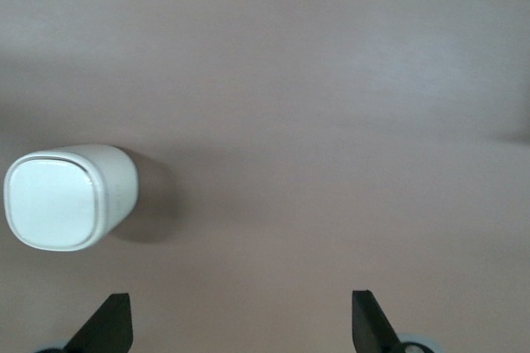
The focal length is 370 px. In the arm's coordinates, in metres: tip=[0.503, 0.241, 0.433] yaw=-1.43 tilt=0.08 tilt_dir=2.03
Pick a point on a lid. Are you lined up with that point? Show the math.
Lid: pixel (49, 200)
Going straight down, the gripper lands at: (285, 152)
Offset right in the image ≈ -0.292 m
Offset up in the image ≈ -0.040 m
Image right, in the arm's axes = (cos(yaw), sin(yaw)) = (cos(-1.43), sin(-1.43)) = (0.140, -0.990)
Image up, in the arm's axes = (-sin(yaw), cos(yaw)) = (0.990, 0.140)
Move = offset right × image right + offset up × image up = -0.292 × (0.140, -0.990) + (-0.040) × (0.990, 0.140) = (-0.080, 0.283) m
Target = tip + move = (0.503, 0.241) + (-0.080, 0.283) = (0.423, 0.524) m
Length of the move = √((-0.080)² + 0.283²) = 0.294 m
Lined up (within 0.02 m)? 0.294 ≥ 0.02, so no
